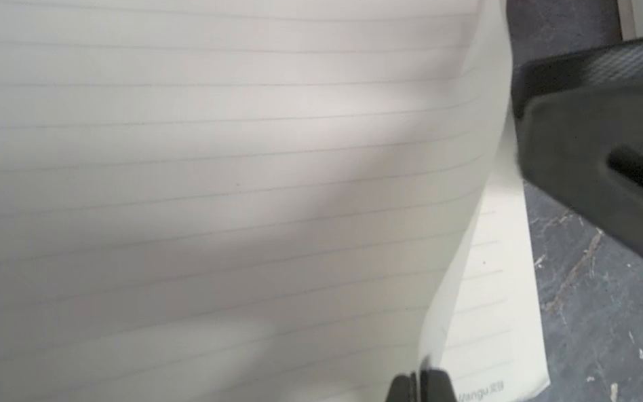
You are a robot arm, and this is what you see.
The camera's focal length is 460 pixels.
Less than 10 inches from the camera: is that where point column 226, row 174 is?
Yep
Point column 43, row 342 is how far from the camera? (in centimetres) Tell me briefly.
Relative to the camera, point column 43, row 342 sits at a depth of 11.1 centimetres.
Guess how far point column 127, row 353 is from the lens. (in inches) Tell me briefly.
Along the camera's viewing axis, point column 127, row 353 is 4.5 inches out.
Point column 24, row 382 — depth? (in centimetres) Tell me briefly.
The estimated depth of point column 24, row 382 from the camera is 11.0 centimetres.
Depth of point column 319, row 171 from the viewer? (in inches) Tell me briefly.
Measured from the camera, point column 319, row 171 is 4.9 inches away.
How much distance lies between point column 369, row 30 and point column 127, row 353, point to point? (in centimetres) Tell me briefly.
Measured in 3D, the distance from point column 369, row 30 to point column 127, row 353 is 9.5 centimetres.
